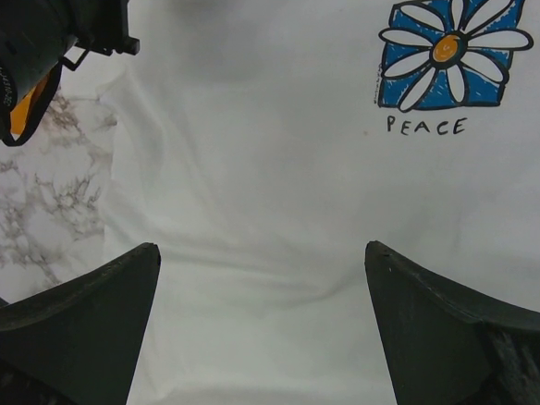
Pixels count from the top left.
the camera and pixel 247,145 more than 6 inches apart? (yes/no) Yes
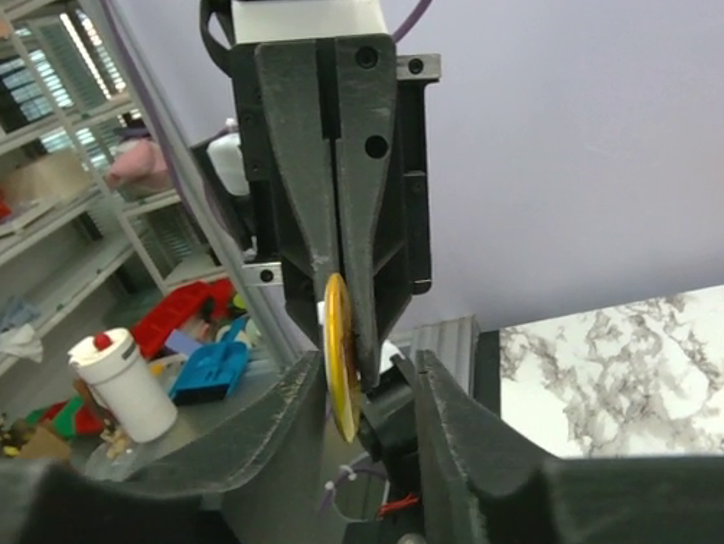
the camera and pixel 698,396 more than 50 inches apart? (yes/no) No
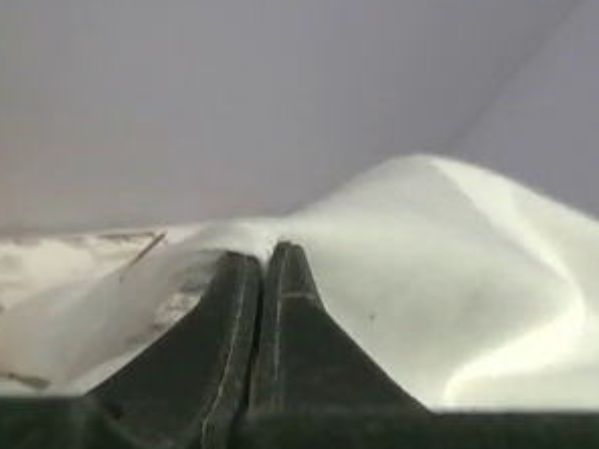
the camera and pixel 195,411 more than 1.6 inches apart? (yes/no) Yes
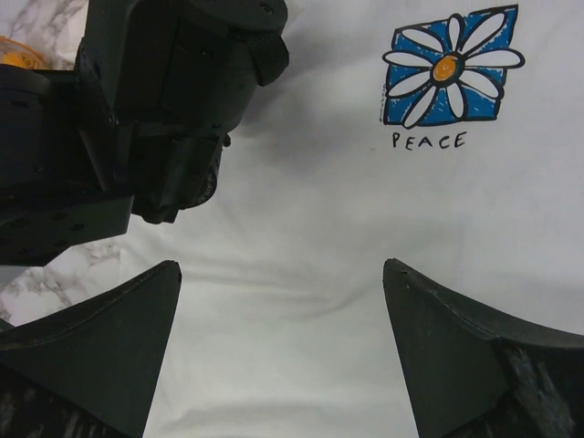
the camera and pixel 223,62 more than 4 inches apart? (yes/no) Yes
